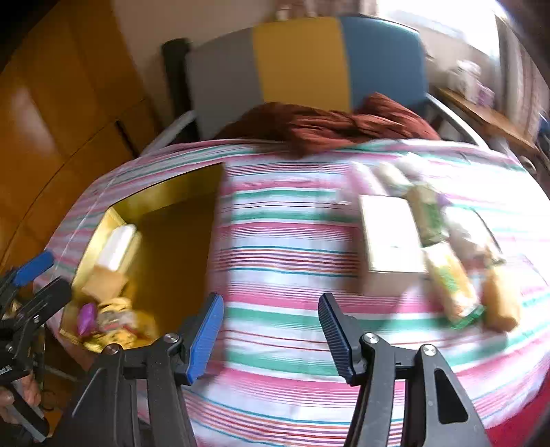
Q1. How far is the white carton located at (392, 237) from where the picture was taken? Reply in plain English.
A1. Approximately 172 millimeters.

Q2. If I drew a straight line from point (370, 362) to point (303, 135), how long would it be? Reply in plain English.
A2. Estimated: 355 millimeters.

Q3. Point (355, 214) — depth? Reply in plain English.
A3. Close to 261 millimeters.

Q4. What depth does the camera see point (119, 240) at? Reply in plain English.
A4. About 308 millimeters.

Q5. Please tell me the depth of point (282, 96) as seen from the camera. Reply in plain English.
A5. 770 millimeters or so.

Q6. distance the white carton located at (392, 237) and point (405, 220)
Reply in plain English.
A6. They're about 30 millimeters apart.

Q7. how far is point (282, 96) from point (119, 240) in real life
Reply in plain English.
A7. Roughly 843 millimeters in a straight line.

